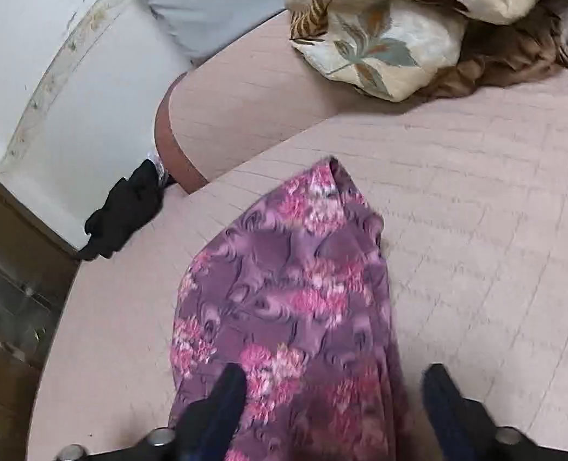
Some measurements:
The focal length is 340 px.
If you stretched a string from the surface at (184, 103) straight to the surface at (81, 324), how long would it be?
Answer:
That's roughly 55.4 cm.
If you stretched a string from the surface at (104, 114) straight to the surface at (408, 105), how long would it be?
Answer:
That's roughly 91.6 cm.
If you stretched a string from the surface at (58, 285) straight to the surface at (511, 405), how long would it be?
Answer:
That's roughly 147.6 cm.
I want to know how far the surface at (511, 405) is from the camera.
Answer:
I'd say 15.5 cm.
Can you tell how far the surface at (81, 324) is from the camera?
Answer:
About 67.7 cm from the camera.
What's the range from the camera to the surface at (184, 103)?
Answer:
It's about 66.6 cm away.
